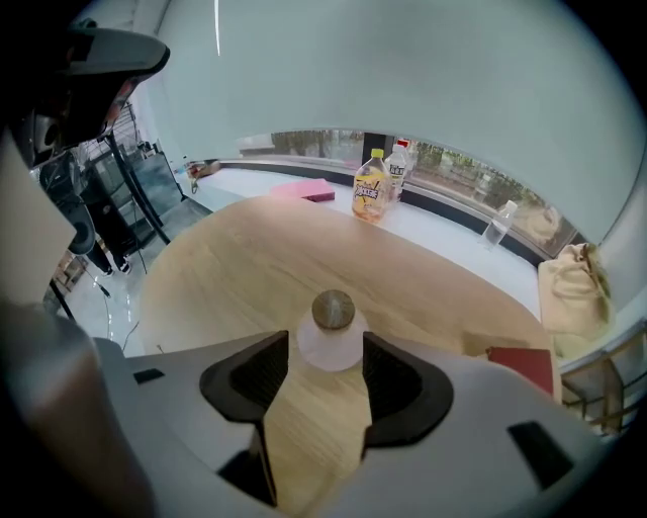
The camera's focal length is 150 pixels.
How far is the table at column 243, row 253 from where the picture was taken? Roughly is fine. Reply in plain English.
Along the camera's viewing axis, the table at column 243, row 253 is 11 in out.
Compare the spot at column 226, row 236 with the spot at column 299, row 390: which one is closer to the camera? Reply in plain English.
Weighing the spot at column 226, row 236 against the spot at column 299, row 390 for camera distance, the nearer is the spot at column 299, row 390.
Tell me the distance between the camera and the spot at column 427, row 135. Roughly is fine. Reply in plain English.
The spot at column 427, row 135 is at a depth of 12 in.
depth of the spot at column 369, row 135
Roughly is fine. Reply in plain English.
The estimated depth of the spot at column 369, row 135 from the camera is 16 in.
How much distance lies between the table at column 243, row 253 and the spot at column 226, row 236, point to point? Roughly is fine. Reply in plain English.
The vector from the table at column 243, row 253 to the spot at column 226, row 236 has a length of 4 in.
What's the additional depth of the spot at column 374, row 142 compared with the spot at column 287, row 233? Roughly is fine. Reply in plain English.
With the spot at column 287, row 233 set to zero depth, the spot at column 374, row 142 sits at 4 in.
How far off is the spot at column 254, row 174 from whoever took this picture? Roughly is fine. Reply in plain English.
The spot at column 254, row 174 sits 34 in from the camera.
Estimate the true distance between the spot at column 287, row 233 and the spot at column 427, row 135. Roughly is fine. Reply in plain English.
Taking depth into account, the spot at column 287, row 233 and the spot at column 427, row 135 are 18 in apart.
